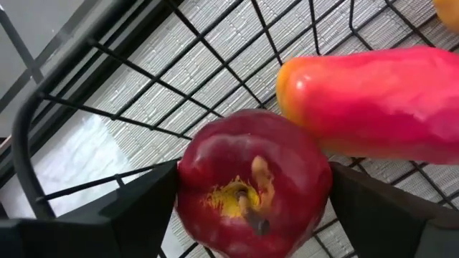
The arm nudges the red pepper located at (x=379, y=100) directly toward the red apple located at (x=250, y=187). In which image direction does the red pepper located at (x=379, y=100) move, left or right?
Left
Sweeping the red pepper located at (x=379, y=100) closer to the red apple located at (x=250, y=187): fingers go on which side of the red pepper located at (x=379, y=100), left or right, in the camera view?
Right
